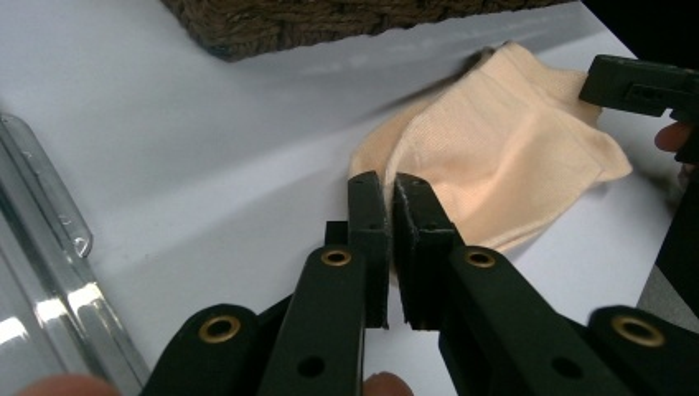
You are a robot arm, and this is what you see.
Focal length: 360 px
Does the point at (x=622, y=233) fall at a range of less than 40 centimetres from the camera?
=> Yep.
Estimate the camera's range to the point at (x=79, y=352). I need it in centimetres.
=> 7.6 centimetres.
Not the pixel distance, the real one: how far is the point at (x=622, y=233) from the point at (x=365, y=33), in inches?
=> 6.8 inches.
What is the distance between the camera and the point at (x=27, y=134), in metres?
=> 0.092 metres.
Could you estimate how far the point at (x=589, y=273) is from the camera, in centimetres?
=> 16.5 centimetres.
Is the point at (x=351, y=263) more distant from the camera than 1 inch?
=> Yep.
